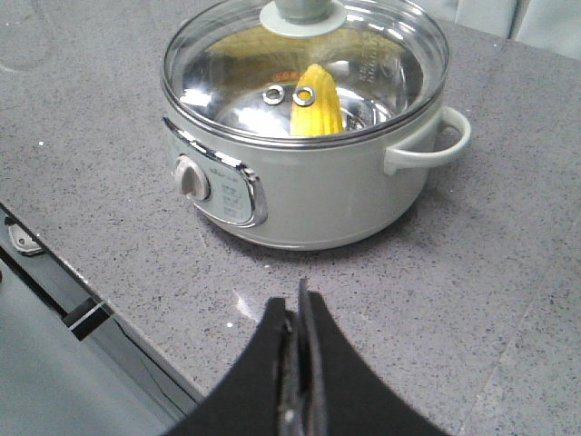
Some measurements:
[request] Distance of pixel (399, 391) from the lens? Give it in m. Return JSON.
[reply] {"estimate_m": 0.323}
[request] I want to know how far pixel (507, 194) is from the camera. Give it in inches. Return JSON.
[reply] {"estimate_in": 17.7}
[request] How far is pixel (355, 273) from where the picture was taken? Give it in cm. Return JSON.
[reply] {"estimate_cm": 39.2}
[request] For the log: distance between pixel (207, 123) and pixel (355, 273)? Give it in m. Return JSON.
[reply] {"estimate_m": 0.181}
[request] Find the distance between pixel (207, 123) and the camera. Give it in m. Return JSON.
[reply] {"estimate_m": 0.321}
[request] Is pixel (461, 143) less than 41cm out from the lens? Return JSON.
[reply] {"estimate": true}
